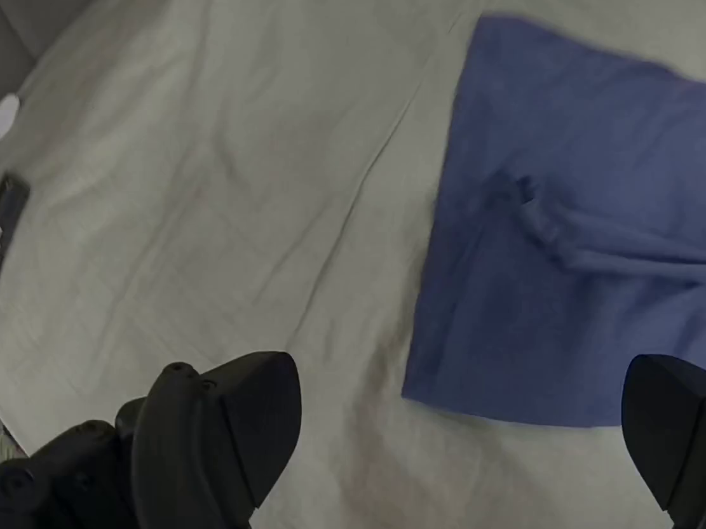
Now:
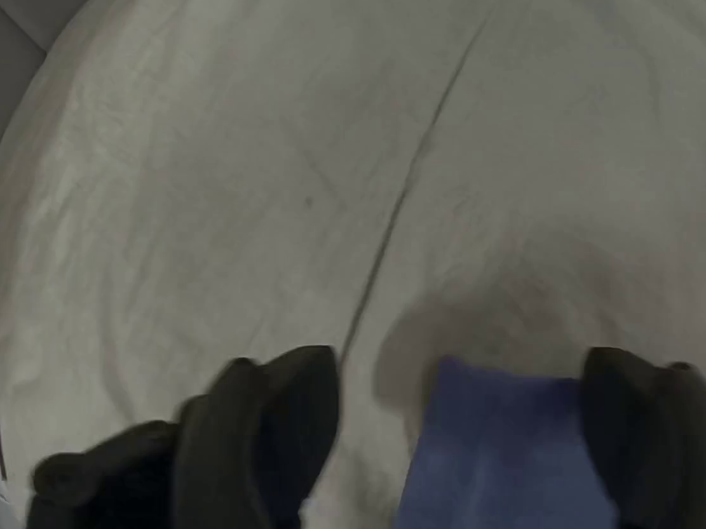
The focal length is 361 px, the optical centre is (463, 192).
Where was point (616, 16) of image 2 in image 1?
[545, 0]
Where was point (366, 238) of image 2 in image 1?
[422, 64]
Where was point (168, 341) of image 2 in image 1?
[289, 108]
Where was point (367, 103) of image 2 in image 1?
[420, 17]
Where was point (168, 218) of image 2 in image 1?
[294, 53]
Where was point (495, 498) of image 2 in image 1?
[485, 183]
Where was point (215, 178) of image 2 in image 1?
[331, 37]
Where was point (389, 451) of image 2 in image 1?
[432, 147]
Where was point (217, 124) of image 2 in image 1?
[328, 16]
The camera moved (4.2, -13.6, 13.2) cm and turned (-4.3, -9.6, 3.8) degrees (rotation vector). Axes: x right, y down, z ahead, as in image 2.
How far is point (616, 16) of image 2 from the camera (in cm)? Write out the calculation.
In image 1: (545, 0)
Lens distortion: too large to triangulate
Depth ~ 17.0 cm
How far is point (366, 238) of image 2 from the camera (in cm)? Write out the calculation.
In image 1: (422, 64)
Lens distortion: small
With the camera's turn undone = (422, 64) rotated by (4.3, 9.6, -3.8) degrees = (473, 35)
Shift in y = 35 - 238 = -203 px
Pixels from centre = 35 - 192 = -157 px
Depth = (focal length * move down - pixels from centre * move ahead) / shift = (361 * (-13.6) - (-157) * 13.2) / (-203) = (-4909.6 - (-2072.4)) / (-203) = -2837.2 / (-203) = 14.0 cm
